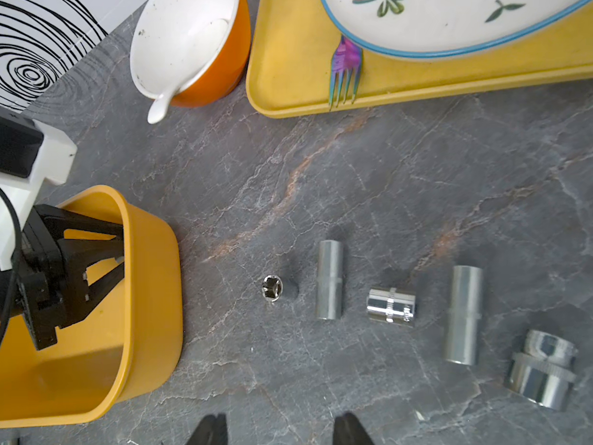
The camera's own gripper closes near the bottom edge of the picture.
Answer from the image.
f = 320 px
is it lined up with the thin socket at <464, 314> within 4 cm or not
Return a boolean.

False

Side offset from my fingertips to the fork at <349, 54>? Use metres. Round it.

Right by 0.05 m

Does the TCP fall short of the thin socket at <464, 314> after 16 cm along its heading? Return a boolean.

False

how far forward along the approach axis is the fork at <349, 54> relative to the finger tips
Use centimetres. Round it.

21 cm

